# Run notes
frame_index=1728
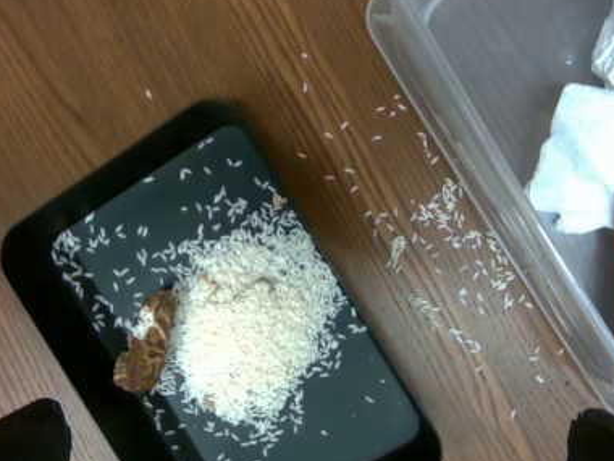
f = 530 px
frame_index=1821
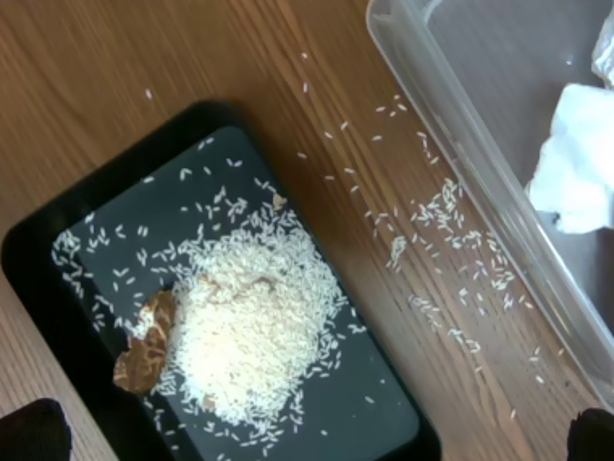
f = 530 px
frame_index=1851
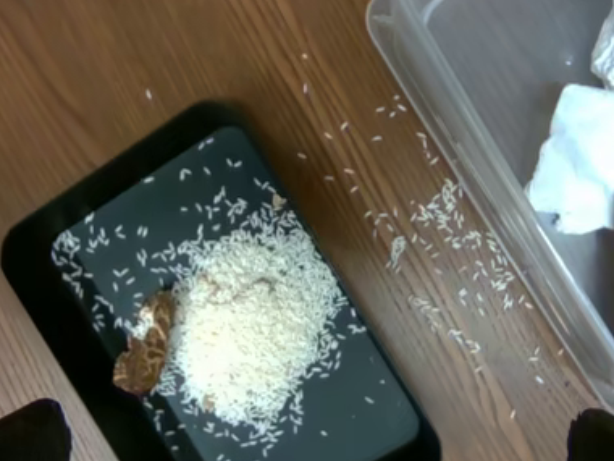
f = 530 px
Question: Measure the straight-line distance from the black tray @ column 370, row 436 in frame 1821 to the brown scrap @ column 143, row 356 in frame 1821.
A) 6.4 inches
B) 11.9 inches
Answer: A)

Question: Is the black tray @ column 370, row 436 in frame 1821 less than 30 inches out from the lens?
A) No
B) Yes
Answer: B)

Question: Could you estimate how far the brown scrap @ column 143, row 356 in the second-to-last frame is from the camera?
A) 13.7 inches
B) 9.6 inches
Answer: A)

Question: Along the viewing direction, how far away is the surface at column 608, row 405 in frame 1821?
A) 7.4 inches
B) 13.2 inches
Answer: B)

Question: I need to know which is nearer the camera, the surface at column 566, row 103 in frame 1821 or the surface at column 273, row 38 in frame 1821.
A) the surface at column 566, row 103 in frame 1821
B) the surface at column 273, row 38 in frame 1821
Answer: A)

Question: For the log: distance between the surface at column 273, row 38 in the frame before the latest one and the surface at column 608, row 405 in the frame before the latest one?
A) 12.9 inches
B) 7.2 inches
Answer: A)

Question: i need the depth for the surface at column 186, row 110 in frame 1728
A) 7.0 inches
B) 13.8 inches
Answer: B)

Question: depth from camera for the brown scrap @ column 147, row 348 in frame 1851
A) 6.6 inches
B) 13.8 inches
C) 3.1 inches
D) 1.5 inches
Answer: B)

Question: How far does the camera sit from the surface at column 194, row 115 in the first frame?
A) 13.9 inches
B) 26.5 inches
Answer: A)

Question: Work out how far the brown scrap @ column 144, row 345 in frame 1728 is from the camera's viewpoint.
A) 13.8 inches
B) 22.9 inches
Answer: A)

